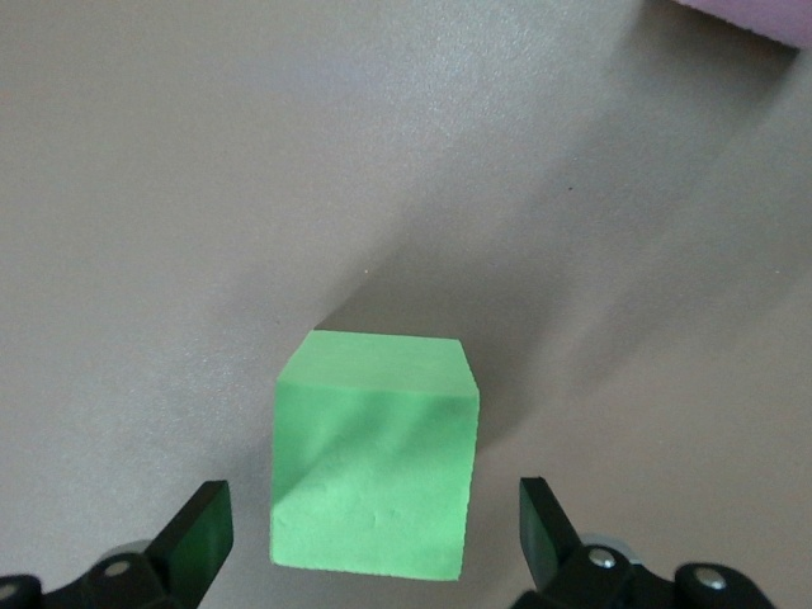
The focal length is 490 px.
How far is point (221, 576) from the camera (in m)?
0.217
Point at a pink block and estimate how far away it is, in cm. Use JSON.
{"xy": [779, 22], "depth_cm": 15.7}
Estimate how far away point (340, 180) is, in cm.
18.3
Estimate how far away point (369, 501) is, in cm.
13.3
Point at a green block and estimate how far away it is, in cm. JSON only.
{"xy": [376, 411], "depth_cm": 12.9}
